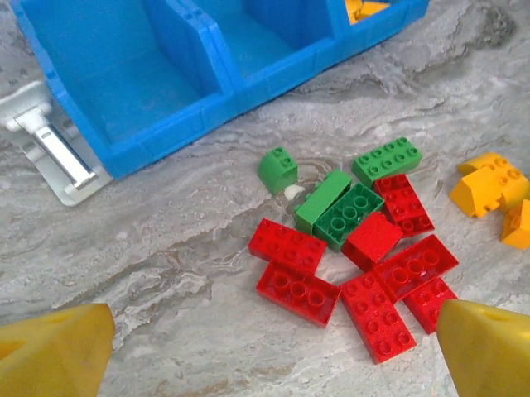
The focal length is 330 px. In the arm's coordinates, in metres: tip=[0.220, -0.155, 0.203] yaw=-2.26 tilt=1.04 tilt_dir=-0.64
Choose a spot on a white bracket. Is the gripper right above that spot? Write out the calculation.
White bracket: pixel (36, 123)
Going straight down, the gripper lands at: (291, 379)
Offset right in the picture ≈ -0.244 m
Offset up in the picture ≈ 0.214 m
Picture right, in the arm's axes = (cos(yaw), sin(yaw)) = (cos(-2.26), sin(-2.26)) = (-0.636, -0.772)
Picture up, in the arm's axes = (-sin(yaw), cos(yaw)) = (0.772, -0.636)
Move = offset right × picture right + offset up × picture up = -0.244 × (-0.636, -0.772) + 0.214 × (0.772, -0.636) = (0.320, 0.052) m
Target = tip + move = (0.220, -0.155) + (0.320, 0.052) = (0.540, -0.103) m
Length of the move = √(0.320² + 0.052²) = 0.324 m
Lined up (within 0.02 m)? 0.324 ≥ 0.02, so no
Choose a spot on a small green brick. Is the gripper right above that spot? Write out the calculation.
Small green brick: pixel (396, 157)
Going straight down, the gripper lands at: (291, 379)
Offset right in the picture ≈ 0.112 m
Offset up in the picture ≈ 0.195 m
Picture right, in the arm's axes = (cos(yaw), sin(yaw)) = (cos(-2.26), sin(-2.26)) = (-0.636, -0.772)
Picture up, in the arm's axes = (-sin(yaw), cos(yaw)) = (0.772, -0.636)
Move = offset right × picture right + offset up × picture up = 0.112 × (-0.636, -0.772) + 0.195 × (0.772, -0.636) = (0.079, -0.210) m
Target = tip + move = (0.220, -0.155) + (0.079, -0.210) = (0.299, -0.365) m
Length of the move = √(0.079² + (-0.210)²) = 0.224 m
Lined up (within 0.02 m)? 0.224 ≥ 0.02, so no
